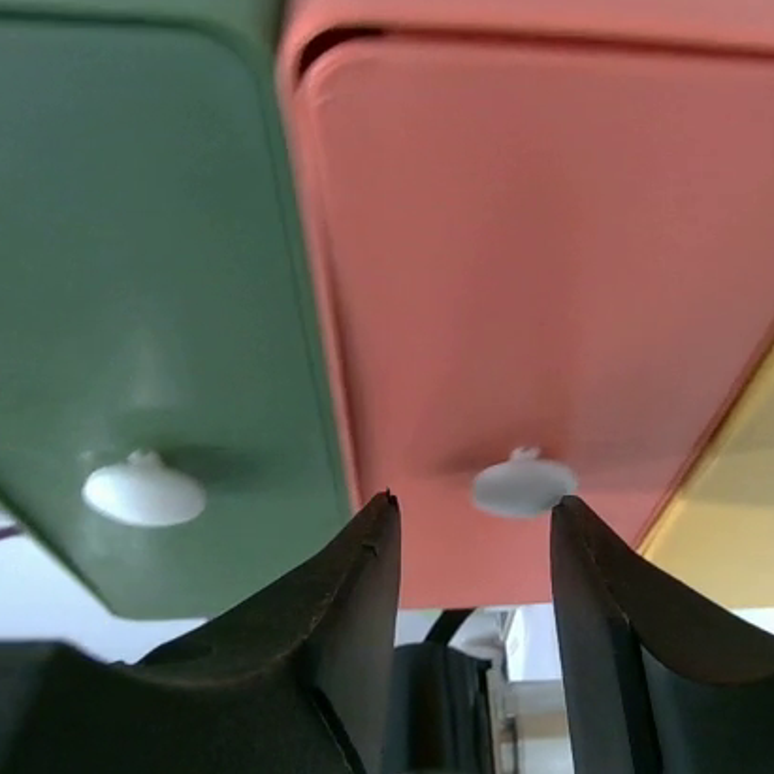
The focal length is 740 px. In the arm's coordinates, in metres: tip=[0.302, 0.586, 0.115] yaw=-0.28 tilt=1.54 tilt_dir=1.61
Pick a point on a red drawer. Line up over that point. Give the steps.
Red drawer: at (592, 258)
Where the gripper would land: (476, 506)
Error right in the image ≈ 0.061 m
Error up in the image ≈ 0.019 m
Image right, in the arm's axes = (cos(yaw), sin(yaw)) = (cos(-0.28), sin(-0.28)) = (0.961, -0.276)
Image up, in the arm's axes = (-sin(yaw), cos(yaw)) = (0.276, 0.961)
Move = error right × image right + error up × image up = 0.061 × (0.961, -0.276) + 0.019 × (0.276, 0.961) = (0.064, 0.001) m
New position = tip + move = (0.302, 0.586) + (0.064, 0.001) = (0.366, 0.587) m
Distance to move = √(0.064² + 0.001²) = 0.064 m
Lined up before the move (within 0.02 m)? 0.064 ≥ 0.02, so no
